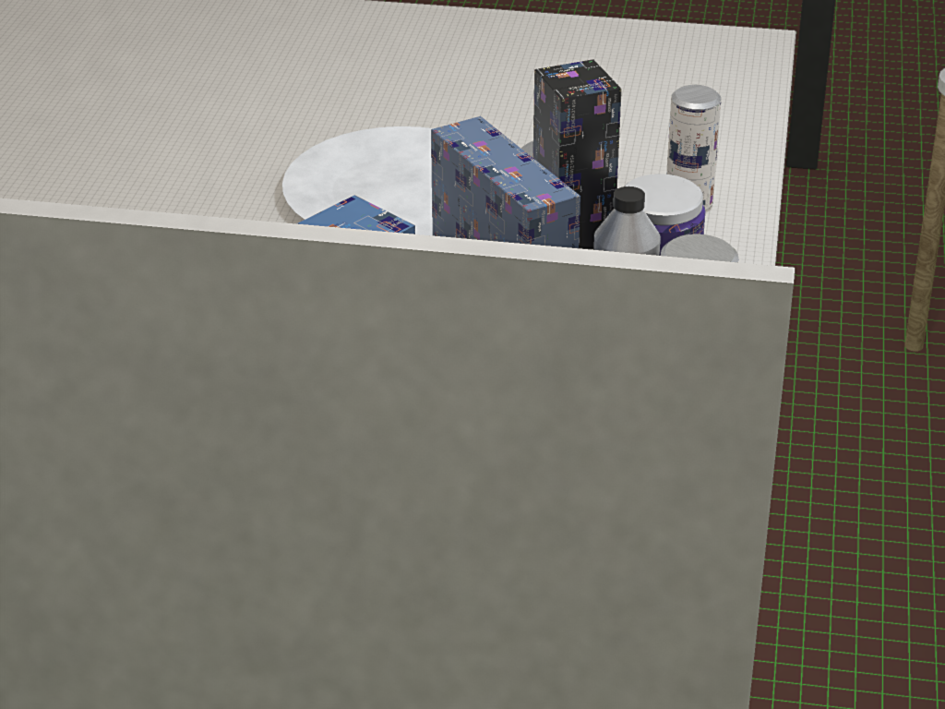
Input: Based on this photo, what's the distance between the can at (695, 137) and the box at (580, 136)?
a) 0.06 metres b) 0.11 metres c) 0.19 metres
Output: c
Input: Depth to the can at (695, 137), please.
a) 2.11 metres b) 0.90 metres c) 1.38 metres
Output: a
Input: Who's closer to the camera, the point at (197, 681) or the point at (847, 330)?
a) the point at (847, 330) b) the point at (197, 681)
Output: b
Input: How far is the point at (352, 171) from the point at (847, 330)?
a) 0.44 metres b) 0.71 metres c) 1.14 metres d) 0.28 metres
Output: c
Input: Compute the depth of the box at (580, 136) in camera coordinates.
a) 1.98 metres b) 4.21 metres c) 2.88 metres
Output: a
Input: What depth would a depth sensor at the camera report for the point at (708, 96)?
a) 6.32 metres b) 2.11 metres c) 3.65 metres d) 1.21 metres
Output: b
